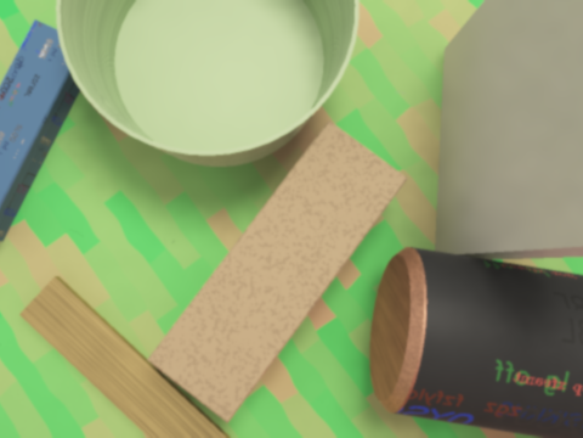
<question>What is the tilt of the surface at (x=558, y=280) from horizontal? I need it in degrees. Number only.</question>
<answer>60</answer>
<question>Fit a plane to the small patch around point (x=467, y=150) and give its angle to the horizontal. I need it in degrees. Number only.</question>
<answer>90</answer>
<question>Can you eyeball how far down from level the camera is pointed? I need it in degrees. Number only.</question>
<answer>84</answer>
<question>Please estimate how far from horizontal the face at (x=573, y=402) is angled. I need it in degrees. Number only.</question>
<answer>23</answer>
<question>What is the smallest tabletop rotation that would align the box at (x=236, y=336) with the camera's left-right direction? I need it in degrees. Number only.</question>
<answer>53</answer>
